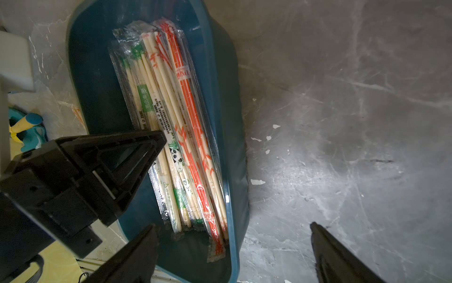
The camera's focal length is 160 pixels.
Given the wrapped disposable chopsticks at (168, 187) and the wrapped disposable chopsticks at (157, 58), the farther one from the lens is the wrapped disposable chopsticks at (168, 187).
